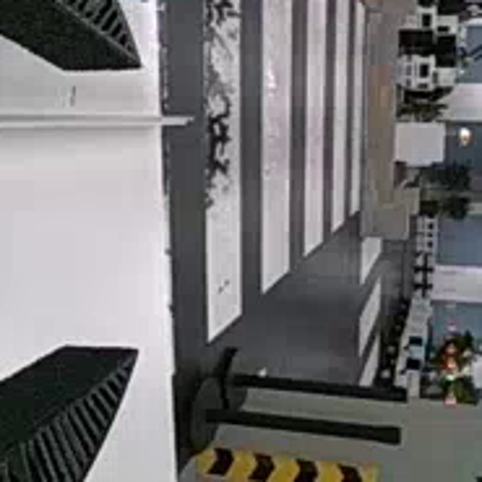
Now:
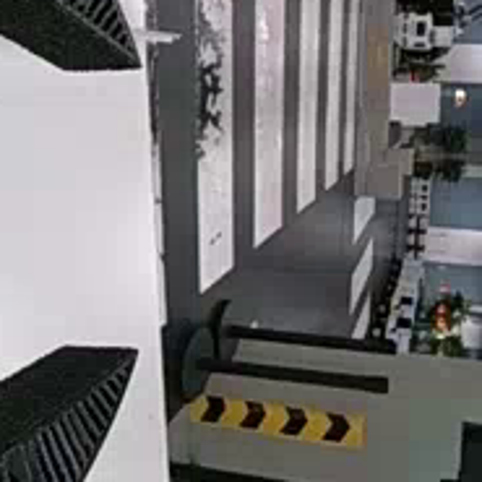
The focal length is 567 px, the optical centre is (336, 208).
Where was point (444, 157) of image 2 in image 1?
[449, 195]
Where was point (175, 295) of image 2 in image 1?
[184, 346]
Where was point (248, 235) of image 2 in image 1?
[256, 281]
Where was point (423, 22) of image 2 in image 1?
[426, 63]
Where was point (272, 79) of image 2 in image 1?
[279, 126]
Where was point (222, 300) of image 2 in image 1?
[230, 349]
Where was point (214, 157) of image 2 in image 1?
[223, 205]
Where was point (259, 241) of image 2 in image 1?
[266, 286]
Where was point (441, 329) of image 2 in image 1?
[451, 370]
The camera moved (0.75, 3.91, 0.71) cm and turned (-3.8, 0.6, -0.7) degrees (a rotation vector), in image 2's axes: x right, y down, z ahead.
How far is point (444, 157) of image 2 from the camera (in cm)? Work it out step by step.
Same point in image 1: (449, 195)
Lens distortion: small
With the camera's turn undone = (449, 195) rotated by (3.8, -0.6, 0.7) degrees = (444, 159)
Shift in y = 159 - 157 = 2 px, too small to triangulate
Depth ~ 1389.8 cm
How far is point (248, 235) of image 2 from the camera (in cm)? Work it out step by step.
Same point in image 1: (256, 281)
Lens distortion: small
With the camera's turn undone = (256, 281) rotated by (3.8, -0.6, 0.7) degrees = (250, 242)
Shift in y = 242 - 235 = 7 px, too small to triangulate
Depth ~ 316.2 cm
